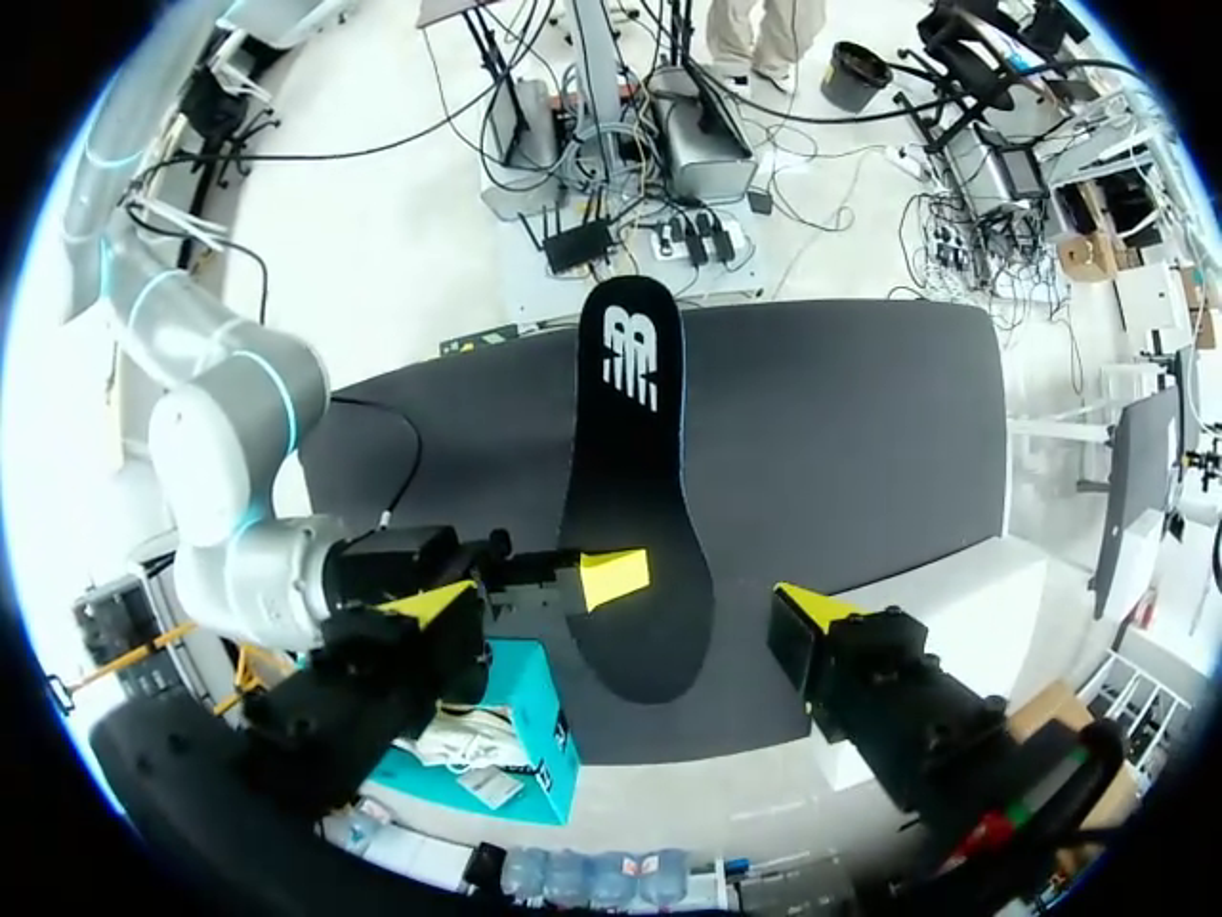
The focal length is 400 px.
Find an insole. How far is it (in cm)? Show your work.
Position in the image: (642, 640)
Edges: (565, 497), (683, 485)
Apparent span = sqrt((683 - 565)^2 + (497 - 485)^2) = 119 px
True span: about 6.4 cm
Depth = focal length * true span / apparent span = 400 * 6.4 / 119 = 21.5 cm
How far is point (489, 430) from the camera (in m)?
0.50
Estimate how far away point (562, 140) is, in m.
0.90
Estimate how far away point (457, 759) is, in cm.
45.6
